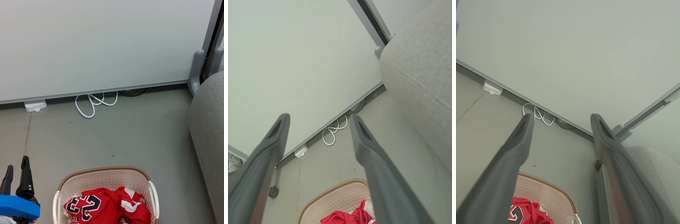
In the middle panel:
Checking: how far is point <368, 28> from my camera right now? A rough figure will do. -> It's about 26 inches away.
Of point <427, 86> and the bunched clothing at <347, 216>, which one is farther from the camera? -> That would be the bunched clothing at <347, 216>.
Checking: how far is point <361, 135> from my camera right now? A rough figure will do. -> Point <361, 135> sits about 3 inches away.
Under 16 inches from the camera, point <420, 167>? True or false? -> False.
What's the z-distance of point <387, 21> from the camera? A rough figure will do. -> 26 inches or so.
how far away is point <250, 15> from the camera in this shot
A rough figure will do. -> 21 inches or so.
